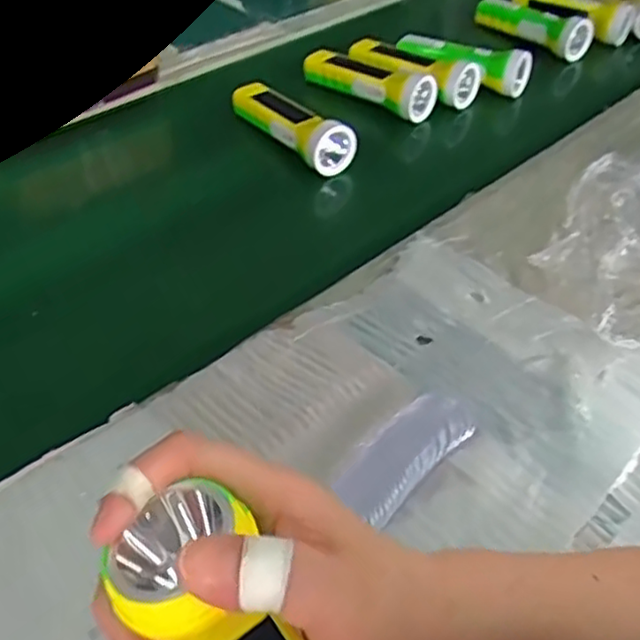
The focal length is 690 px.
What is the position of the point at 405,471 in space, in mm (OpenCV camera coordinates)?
(55, 99, 445)

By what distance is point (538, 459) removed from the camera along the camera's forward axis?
1.536 feet

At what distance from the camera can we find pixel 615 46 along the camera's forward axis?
2.270 ft

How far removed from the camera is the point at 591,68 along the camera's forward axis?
72.3 centimetres

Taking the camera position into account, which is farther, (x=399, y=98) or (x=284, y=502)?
(x=399, y=98)

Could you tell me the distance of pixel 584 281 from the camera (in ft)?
1.790

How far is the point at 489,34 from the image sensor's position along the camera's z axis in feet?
2.498

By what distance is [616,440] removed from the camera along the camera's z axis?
48.0 cm

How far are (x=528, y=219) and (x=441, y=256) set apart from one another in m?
0.095

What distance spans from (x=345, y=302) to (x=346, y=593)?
1.133 feet

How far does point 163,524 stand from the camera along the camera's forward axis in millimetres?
234

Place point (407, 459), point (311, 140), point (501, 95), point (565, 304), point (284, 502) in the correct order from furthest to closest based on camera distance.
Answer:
point (501, 95) > point (311, 140) > point (565, 304) > point (407, 459) > point (284, 502)

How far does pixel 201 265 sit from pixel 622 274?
16.41 inches

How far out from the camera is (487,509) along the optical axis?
440mm

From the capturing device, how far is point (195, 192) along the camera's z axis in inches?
28.20

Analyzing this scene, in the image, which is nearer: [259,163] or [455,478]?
[455,478]

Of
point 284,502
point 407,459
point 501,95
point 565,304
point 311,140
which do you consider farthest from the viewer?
point 501,95

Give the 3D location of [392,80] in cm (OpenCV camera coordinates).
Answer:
(6.9, -22.8, 65.4)

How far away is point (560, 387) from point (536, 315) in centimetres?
6.9

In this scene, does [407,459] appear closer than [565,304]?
Yes

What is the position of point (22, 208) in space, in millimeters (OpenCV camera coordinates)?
(-297, -112, 684)

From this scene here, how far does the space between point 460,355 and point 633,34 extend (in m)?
0.411

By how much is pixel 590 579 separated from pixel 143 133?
0.573 meters
